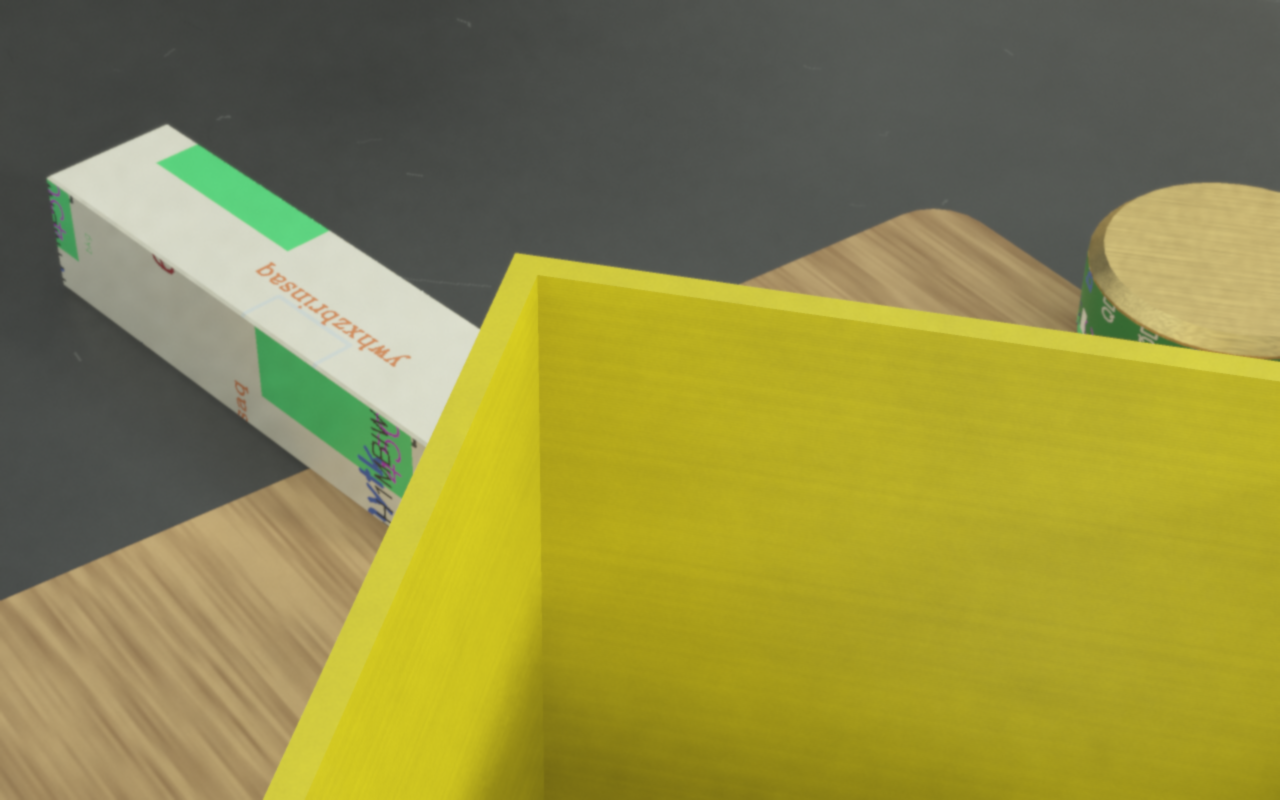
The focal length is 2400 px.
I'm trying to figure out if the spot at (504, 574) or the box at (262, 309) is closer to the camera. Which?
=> The spot at (504, 574)
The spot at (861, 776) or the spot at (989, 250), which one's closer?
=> The spot at (861, 776)
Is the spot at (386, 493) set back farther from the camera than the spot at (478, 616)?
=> Yes
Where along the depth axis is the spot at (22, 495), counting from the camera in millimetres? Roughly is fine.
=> 656 millimeters
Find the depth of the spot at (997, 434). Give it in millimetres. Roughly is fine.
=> 448 millimeters
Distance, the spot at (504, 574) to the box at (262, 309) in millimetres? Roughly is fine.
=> 220 millimeters
